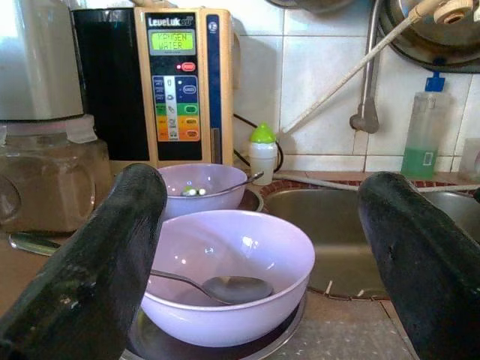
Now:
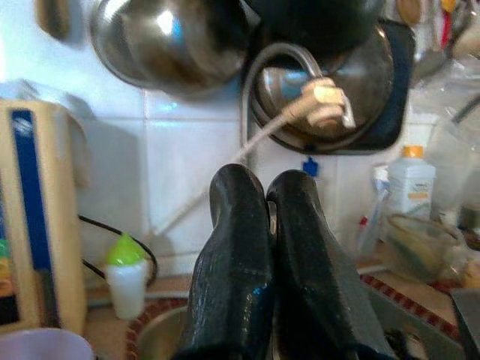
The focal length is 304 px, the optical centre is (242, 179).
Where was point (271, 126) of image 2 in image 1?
[395, 29]
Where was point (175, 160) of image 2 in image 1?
[304, 72]
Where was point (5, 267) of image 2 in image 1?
[196, 122]
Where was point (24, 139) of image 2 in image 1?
[212, 36]
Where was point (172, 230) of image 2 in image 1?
[297, 132]
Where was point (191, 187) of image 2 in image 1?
[316, 96]
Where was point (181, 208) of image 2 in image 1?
[306, 114]
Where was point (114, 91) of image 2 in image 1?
[262, 12]
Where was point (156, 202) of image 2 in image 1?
[286, 107]
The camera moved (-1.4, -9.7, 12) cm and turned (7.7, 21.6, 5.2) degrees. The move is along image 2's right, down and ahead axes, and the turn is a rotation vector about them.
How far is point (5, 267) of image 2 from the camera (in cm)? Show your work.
In image 1: (196, 122)
Lens distortion: small
Corrected for the turn = (196, 122) rotated by (-7.7, -21.6, -5.2) degrees = (63, 169)
Shift in y = 169 − 267 = -98 px
Pixels from centre = 169 − 179 = -10 px
Depth = (focal length × move down − pixels from centre × move ahead) / shift = (304 × (-9.7) − (-10) × 12) / (-98) = (-2948.8 − (-120)) / (-98) = -2828.8 / (-98) = 28.9 cm
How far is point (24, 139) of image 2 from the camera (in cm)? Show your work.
In image 1: (212, 36)
Lens distortion: small
Corrected for the turn = (212, 36) rotated by (-7.7, -21.6, -5.2) degrees = (78, 78)
Shift in y = 78 − 139 = -61 px
Pixels from centre = 78 − 179 = -101 px
Depth = (focal length × move down − pixels from centre × move ahead) / shift = (304 × (-9.7) − (-101) × 12) / (-61) = (-2948.8 − (-1212)) / (-61) = -1736.8 / (-61) = 28.5 cm
